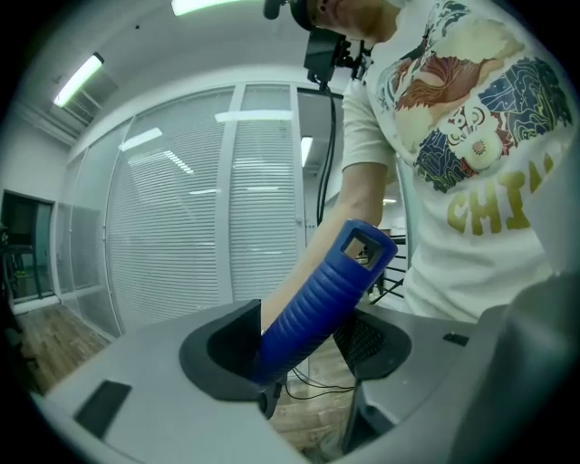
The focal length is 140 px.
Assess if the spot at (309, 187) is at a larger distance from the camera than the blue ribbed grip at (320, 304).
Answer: yep
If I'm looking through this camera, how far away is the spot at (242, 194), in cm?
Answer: 77.2 cm
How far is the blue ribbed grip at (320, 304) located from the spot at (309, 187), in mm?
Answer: 4545 mm
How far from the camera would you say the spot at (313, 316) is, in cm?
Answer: 6.1 cm
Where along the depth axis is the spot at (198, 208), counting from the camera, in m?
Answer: 0.730 m
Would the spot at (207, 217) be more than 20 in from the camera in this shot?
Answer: yep
